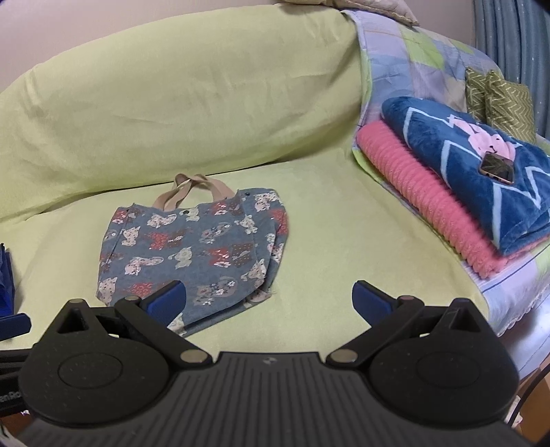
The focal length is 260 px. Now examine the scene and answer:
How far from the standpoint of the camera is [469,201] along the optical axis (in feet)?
1.11

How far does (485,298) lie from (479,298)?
1.5 centimetres

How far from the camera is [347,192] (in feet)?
1.86

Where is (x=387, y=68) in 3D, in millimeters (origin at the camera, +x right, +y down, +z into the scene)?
(318, -423, 550)

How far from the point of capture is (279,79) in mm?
558

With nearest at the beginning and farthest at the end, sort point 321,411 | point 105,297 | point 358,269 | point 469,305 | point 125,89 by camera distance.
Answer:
point 321,411 < point 469,305 < point 105,297 < point 358,269 < point 125,89

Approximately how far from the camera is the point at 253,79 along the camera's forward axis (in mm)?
551

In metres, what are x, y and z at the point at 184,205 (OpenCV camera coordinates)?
(-0.190, -0.041, 0.539)

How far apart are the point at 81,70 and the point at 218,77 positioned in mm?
380

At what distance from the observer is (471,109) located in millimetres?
641

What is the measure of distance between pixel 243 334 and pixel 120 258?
0.23 meters

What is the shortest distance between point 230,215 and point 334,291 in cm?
22.5

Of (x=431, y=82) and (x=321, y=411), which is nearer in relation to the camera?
(x=321, y=411)

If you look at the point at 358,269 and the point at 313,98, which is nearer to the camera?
the point at 358,269

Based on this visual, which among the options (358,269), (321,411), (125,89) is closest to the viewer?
(321,411)

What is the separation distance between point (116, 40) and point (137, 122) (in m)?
0.25

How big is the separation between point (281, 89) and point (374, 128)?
0.879 feet

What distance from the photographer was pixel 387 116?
57.7cm

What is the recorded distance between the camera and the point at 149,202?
58.0 cm

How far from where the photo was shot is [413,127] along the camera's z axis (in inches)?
19.21

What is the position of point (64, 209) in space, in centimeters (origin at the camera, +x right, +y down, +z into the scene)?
(-63.8, -4.4, 60.2)

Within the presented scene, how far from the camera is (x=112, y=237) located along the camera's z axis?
399 mm

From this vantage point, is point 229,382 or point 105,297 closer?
point 229,382
